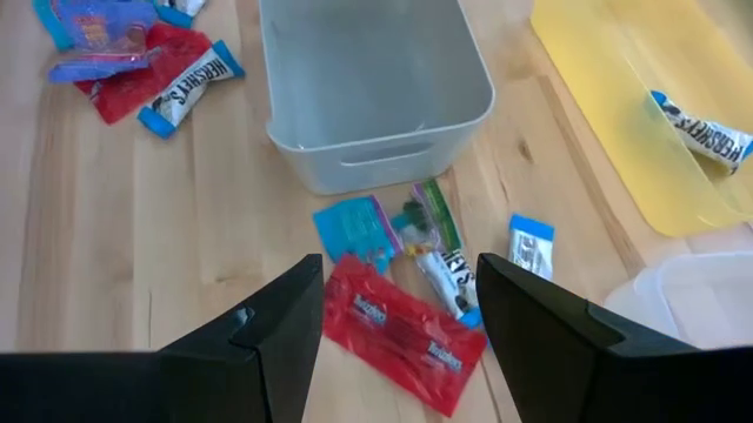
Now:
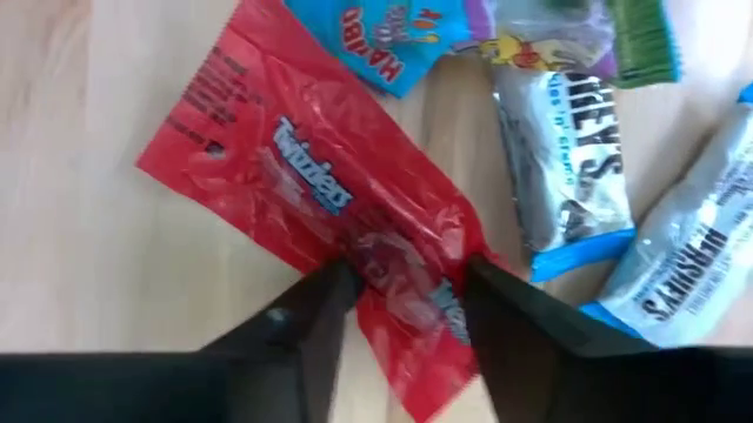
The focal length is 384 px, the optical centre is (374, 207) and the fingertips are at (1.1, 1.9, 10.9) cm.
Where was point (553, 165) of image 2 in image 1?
[446, 284]
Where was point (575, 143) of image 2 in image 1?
[451, 273]
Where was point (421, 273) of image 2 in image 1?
[421, 340]
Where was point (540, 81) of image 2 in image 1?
[429, 255]
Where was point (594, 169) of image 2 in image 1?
[463, 280]
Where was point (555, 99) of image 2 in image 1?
[437, 260]
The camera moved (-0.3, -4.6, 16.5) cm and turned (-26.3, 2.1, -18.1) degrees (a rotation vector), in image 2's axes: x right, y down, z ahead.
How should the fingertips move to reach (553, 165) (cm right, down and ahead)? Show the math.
In image 1: (446, 284)
Lens distortion: small
Corrected for the turn = (446, 284) rotated by (26.3, -2.1, 18.1) degrees = (432, 124)
Disparity in x = 432 - 553 = -121 px
Pixels from centre = 432 - 374 = 58 px
Depth = (focal length * move right - pixels from centre * move ahead) / disparity = (384 * (-0.3) - 58 * 16.5) / (-121) = (-115.2 - 957) / (-121) = -1072.2 / (-121) = 8.9 cm
Right of the camera = (x - centre x) * depth / focal length = (553 - 374) * 8.9 / 384 = 4.1 cm
Down from the camera = (y - centre y) * depth / focal length = (165 - 207) * 8.9 / 384 = -1.0 cm
From the fingertips = (right, down, depth) - fingertips = (4.1, -1.0, 8.9) - (1.1, 1.9, 10.9) = (3.0, -2.9, -2.0) cm
Between the fingers? no
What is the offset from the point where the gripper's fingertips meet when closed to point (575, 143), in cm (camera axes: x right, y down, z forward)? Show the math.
In image 1: (451, 273)
Lens distortion: small
Corrected for the turn = (451, 273) rotated by (26.3, -2.1, 18.1) degrees = (441, 115)
Disparity in x = 441 - 575 = -134 px
Pixels from centre = 441 - 374 = 67 px
Depth = (focal length * move right - pixels from centre * move ahead) / disparity = (384 * (-0.3) - 67 * 16.5) / (-134) = (-115.2 - 1105.5) / (-134) = -1220.7 / (-134) = 9.1 cm
Right of the camera = (x - centre x) * depth / focal length = (575 - 374) * 9.1 / 384 = 4.8 cm
Down from the camera = (y - centre y) * depth / focal length = (143 - 207) * 9.1 / 384 = -1.5 cm
From the fingertips = (right, down, depth) - fingertips = (4.8, -1.5, 9.1) - (1.1, 1.9, 10.9) = (3.7, -3.4, -1.8) cm
Between the fingers? no
